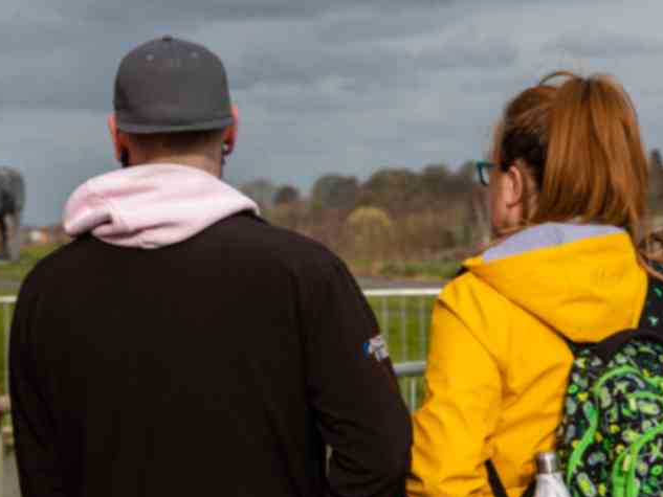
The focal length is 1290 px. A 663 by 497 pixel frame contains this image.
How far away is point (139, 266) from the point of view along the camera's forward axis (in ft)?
7.19

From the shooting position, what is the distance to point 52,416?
92.8 inches

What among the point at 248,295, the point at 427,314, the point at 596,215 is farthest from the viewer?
the point at 427,314

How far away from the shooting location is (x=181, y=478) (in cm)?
220

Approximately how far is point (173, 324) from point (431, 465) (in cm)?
57

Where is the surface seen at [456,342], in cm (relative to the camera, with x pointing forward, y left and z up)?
(243, -23, -18)

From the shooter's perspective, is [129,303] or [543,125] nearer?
[129,303]

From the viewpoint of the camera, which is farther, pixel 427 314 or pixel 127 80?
pixel 427 314

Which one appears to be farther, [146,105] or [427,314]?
[427,314]

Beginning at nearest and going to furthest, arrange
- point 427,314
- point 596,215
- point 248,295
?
point 248,295, point 596,215, point 427,314

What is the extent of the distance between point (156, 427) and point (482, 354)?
63 cm

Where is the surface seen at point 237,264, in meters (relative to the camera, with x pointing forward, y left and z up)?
(2.17, 0.16, -0.03)

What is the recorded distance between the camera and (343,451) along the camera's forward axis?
7.44ft

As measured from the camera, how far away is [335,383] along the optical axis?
7.30 ft

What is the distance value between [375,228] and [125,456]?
2639 centimetres

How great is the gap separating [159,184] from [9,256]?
82.9 feet

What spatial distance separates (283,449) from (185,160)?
0.54 meters

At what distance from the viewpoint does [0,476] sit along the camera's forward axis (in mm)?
3817

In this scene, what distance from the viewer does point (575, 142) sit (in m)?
2.56

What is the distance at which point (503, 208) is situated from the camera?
2.68 metres

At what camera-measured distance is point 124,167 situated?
2.32 m

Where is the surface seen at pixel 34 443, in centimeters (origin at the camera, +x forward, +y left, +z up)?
(240, 56, -37)

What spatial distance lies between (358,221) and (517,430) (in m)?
26.2
